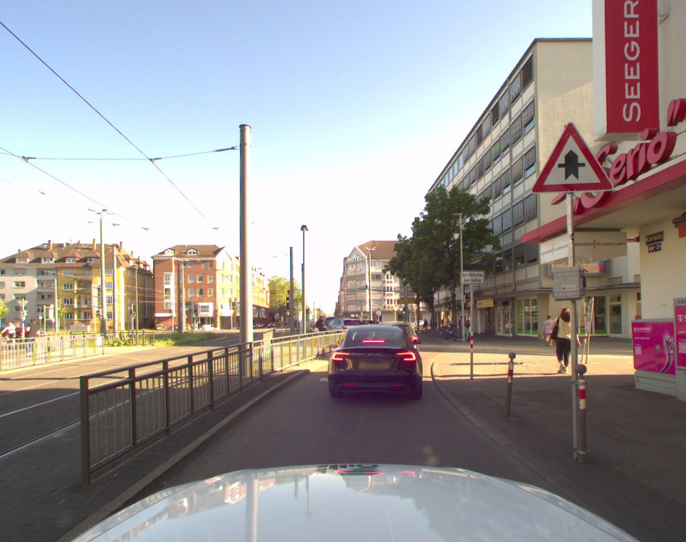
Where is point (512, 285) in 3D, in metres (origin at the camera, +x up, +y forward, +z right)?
(-1.21, 29.78, 13.14)

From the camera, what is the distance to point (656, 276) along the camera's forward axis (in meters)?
7.62

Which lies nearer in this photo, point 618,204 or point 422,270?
point 618,204

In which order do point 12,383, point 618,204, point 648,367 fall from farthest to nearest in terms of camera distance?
point 12,383 → point 648,367 → point 618,204

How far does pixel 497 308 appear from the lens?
3236 centimetres

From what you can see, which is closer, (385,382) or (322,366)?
(385,382)

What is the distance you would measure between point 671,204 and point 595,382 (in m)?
3.85

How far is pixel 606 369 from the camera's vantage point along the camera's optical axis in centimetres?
1044

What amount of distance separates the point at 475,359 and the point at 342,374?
28.4 ft

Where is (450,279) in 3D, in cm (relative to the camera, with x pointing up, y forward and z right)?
(-69, 2839, 791)

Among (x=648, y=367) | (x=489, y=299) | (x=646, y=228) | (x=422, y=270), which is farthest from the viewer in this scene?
(x=489, y=299)

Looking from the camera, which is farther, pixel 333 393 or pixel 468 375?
pixel 468 375

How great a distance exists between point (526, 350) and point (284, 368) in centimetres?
1243

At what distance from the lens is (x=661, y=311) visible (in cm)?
744

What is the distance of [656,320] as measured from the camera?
7.06 metres

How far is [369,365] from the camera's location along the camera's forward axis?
679 cm

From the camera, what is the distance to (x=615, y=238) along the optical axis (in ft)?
27.0

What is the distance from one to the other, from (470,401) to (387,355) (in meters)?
1.67

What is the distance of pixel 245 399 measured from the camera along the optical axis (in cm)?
666

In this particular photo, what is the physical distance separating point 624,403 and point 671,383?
1.41 m

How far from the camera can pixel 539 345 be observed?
2060cm

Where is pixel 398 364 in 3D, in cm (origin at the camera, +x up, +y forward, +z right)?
(-168, 682, 102)

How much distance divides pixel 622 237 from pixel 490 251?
2666 cm
